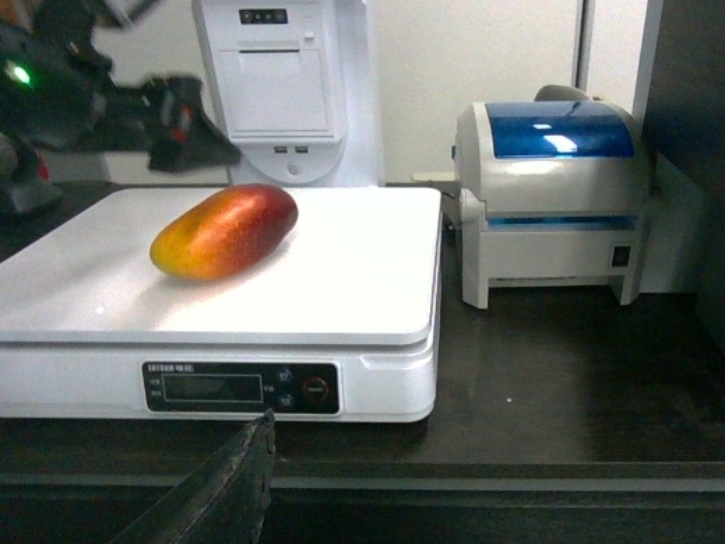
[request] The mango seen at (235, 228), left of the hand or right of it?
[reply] The answer is left.
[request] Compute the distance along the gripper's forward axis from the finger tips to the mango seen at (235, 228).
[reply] About 0.298 metres, forward only.
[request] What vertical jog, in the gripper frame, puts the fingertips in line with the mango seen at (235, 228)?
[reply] Go 0.085 metres down.
